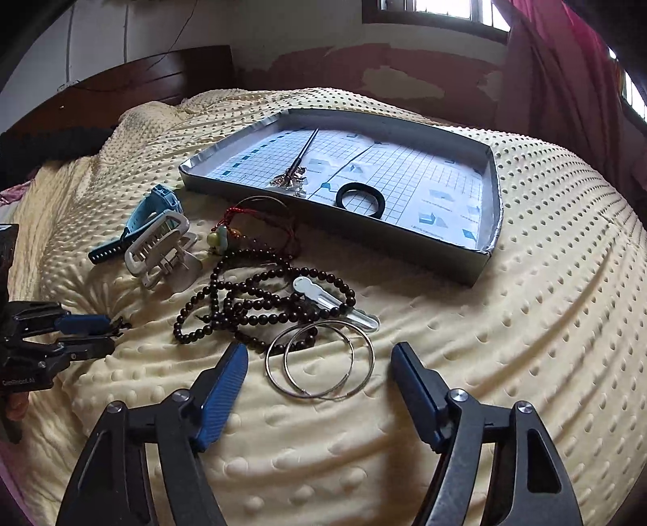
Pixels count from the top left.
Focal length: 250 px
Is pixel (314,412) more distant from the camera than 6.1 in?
nope
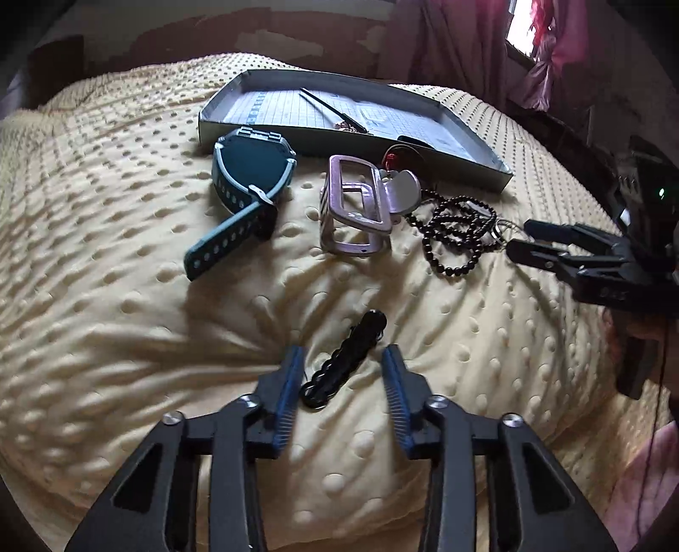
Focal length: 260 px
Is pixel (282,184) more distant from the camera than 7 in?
nope
